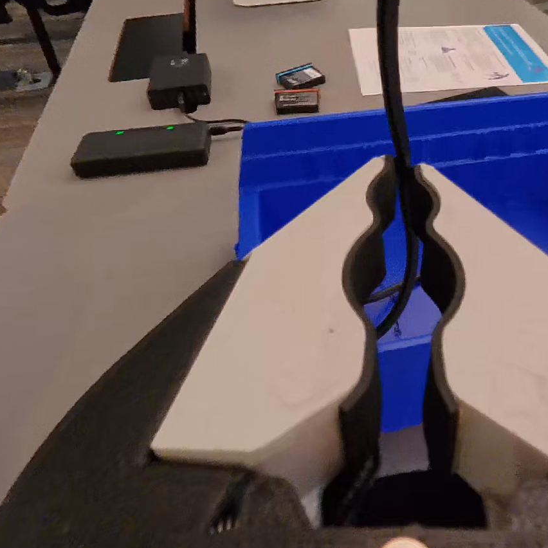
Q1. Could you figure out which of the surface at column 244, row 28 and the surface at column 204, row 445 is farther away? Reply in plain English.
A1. Of the two, the surface at column 244, row 28 and the surface at column 204, row 445, the farther is the surface at column 244, row 28.

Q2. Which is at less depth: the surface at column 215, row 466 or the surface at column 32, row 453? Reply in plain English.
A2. For the surface at column 215, row 466 versus the surface at column 32, row 453, closer to the camera is the surface at column 215, row 466.

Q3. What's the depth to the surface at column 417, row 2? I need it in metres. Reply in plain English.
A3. The picture puts the surface at column 417, row 2 at a depth of 0.856 metres.

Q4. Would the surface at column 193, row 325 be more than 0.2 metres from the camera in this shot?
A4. no

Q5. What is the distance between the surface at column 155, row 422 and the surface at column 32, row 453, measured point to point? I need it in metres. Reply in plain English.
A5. The surface at column 155, row 422 and the surface at column 32, row 453 are 0.310 metres apart.

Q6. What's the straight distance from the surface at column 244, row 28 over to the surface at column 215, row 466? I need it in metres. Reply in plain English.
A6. The surface at column 215, row 466 lies at a distance from the surface at column 244, row 28 of about 0.882 metres.

